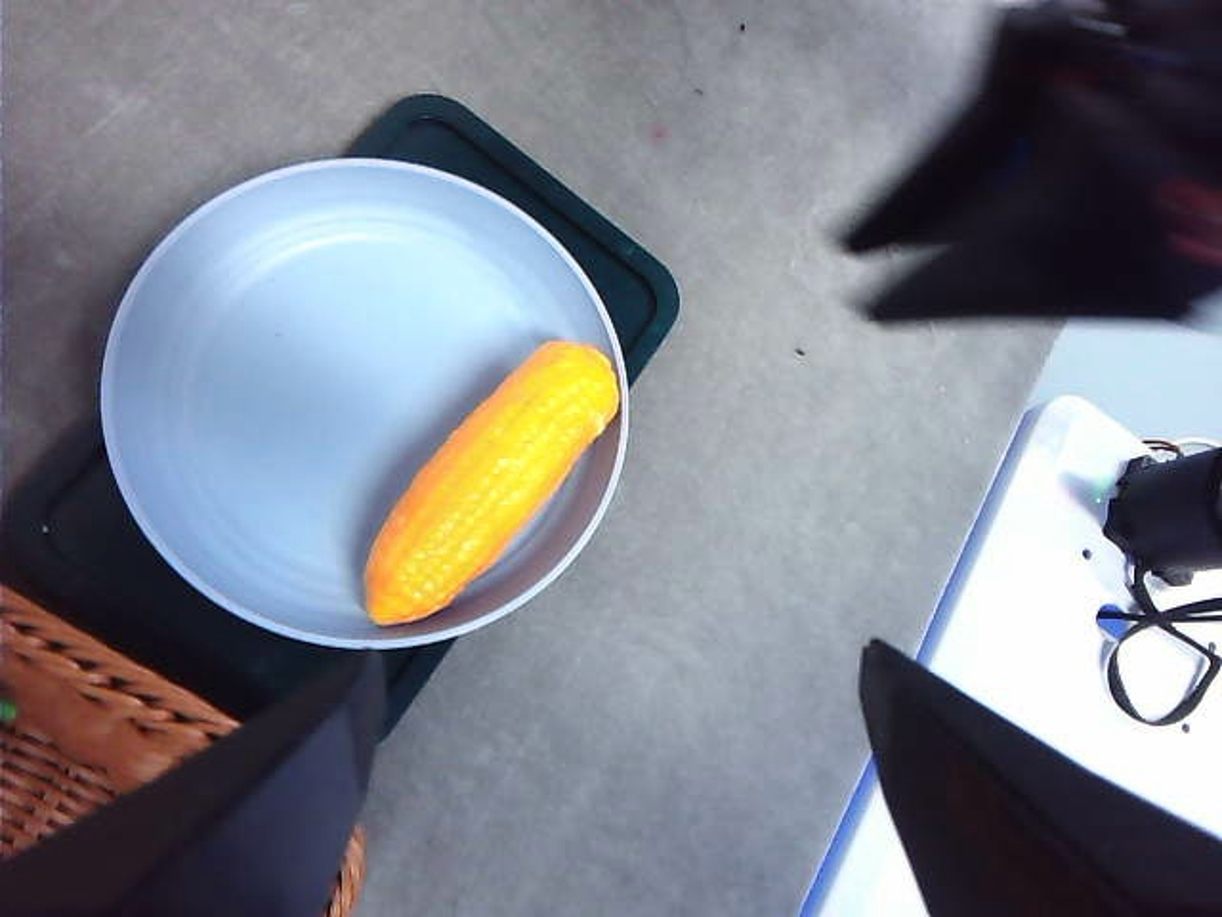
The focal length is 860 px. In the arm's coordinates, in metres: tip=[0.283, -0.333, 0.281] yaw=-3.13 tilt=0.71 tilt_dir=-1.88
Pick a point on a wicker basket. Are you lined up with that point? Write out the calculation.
Wicker basket: at (104, 725)
Spot straight below the gripper: (473, 713)
Error right in the picture: about -0.120 m
Error up in the picture: about -0.005 m
Picture right, in the arm's axes = (cos(yaw), sin(yaw)) = (cos(-3.13), sin(-3.13)) = (-1.000, -0.012)
Picture up, in the arm's axes = (-sin(yaw), cos(yaw)) = (0.012, -1.000)
Move = error right * picture right + error up * picture up = -0.120 * (-1.000, -0.012) + (-0.005) * (0.012, -1.000) = (0.120, 0.006) m
Target = tip + move = (0.283, -0.333) + (0.120, 0.006) = (0.403, -0.327) m
Length of the move = sqrt(0.120^2 + 0.006^2) = 0.120 m
Lined up (within 0.02 m)? 0.120 >= 0.02, so no
